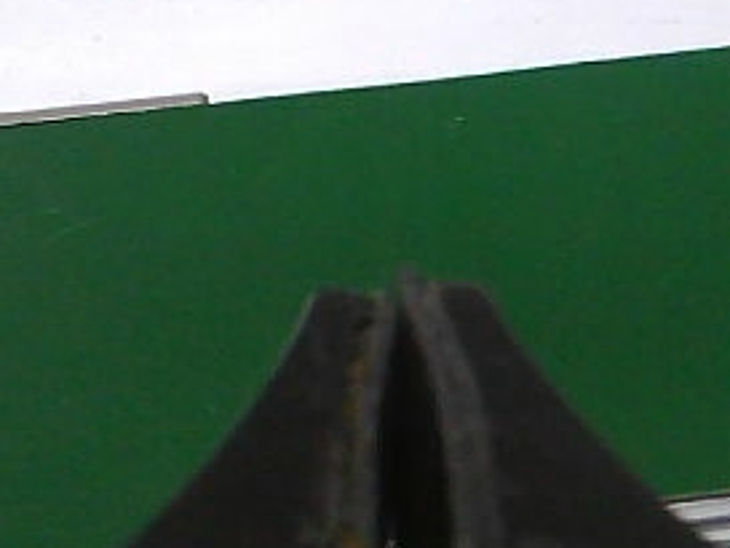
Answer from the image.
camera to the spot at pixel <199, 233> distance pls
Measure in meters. 0.377 m
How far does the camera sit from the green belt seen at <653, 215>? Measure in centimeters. 37.2 cm
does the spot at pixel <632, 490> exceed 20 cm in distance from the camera no
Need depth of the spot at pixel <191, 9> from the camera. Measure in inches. 21.2 in
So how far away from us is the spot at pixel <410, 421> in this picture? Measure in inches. 4.3 in
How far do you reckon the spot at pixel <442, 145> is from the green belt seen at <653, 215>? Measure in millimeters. 66 mm
